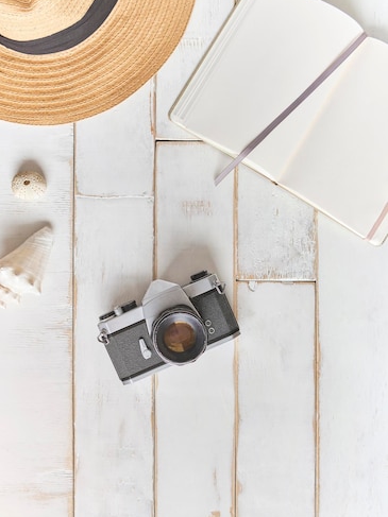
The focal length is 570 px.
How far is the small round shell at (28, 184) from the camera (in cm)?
94.4
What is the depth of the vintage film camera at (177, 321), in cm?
94.1
